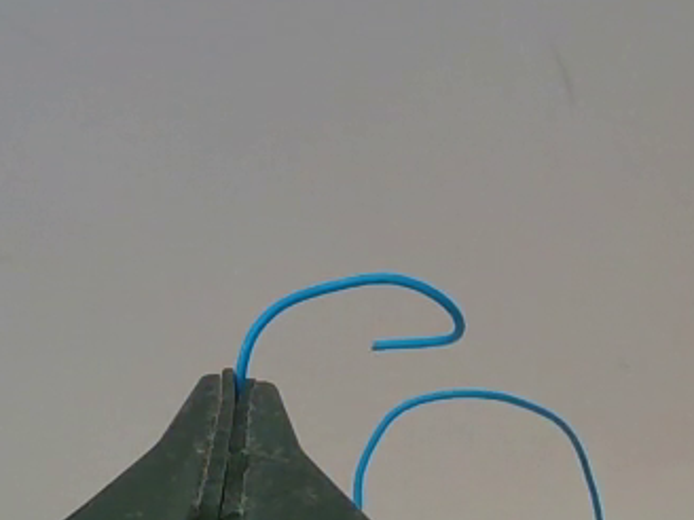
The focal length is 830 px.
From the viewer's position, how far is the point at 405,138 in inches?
12.03

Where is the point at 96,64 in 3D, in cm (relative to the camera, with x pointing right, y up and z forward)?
(-8.5, 6.6, 27.8)

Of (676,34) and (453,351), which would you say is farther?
(453,351)

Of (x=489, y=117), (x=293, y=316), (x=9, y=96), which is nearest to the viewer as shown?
(x=9, y=96)

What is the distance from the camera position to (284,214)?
318 millimetres

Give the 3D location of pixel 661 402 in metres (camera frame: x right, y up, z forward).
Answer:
(0.147, -0.068, 0.400)

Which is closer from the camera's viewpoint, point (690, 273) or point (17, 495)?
point (690, 273)

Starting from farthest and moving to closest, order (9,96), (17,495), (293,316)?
(17,495) > (293,316) > (9,96)

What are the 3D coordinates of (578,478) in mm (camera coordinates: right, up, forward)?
(117, -112, 427)

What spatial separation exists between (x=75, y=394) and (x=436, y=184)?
7.14 inches

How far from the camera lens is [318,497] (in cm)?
8.8

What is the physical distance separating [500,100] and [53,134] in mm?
159

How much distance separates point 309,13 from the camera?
0.907 ft

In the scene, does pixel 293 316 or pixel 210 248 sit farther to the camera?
pixel 293 316

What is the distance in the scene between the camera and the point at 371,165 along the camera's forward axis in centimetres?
31.0

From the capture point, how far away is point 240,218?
31.7cm

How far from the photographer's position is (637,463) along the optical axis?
0.424 m

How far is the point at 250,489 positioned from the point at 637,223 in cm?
28.0

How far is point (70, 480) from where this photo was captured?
1.268ft

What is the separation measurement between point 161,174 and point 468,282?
13.2cm

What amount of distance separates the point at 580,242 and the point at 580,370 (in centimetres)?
7.2

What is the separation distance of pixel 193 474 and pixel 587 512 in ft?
1.292

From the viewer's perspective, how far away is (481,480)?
0.419m
